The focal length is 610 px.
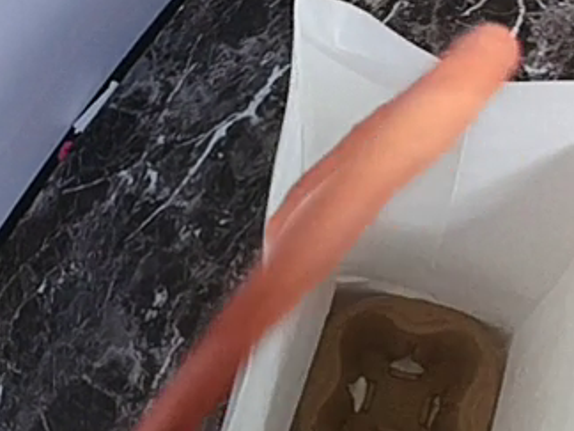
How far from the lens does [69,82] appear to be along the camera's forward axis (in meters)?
0.545

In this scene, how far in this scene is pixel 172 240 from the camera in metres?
0.461

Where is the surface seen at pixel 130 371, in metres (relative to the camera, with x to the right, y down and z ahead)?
(-0.112, 0.112, 0.417)

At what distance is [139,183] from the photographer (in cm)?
49.5

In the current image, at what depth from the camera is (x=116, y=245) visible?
1.546ft

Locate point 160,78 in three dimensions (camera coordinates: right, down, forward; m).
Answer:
(-0.117, -0.127, 0.547)

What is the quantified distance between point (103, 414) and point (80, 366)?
44 mm

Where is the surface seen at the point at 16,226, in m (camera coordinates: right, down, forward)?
(-0.241, 0.009, 0.507)

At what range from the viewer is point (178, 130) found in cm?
51.2

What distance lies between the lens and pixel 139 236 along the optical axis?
470 mm

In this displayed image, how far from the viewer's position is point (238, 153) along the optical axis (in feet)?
1.591

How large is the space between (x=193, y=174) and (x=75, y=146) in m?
0.132

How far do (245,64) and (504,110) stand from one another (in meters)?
0.413

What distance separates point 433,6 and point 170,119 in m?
0.254

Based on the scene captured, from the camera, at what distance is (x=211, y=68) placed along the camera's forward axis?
0.538 metres

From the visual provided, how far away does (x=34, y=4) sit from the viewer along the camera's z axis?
0.478 meters
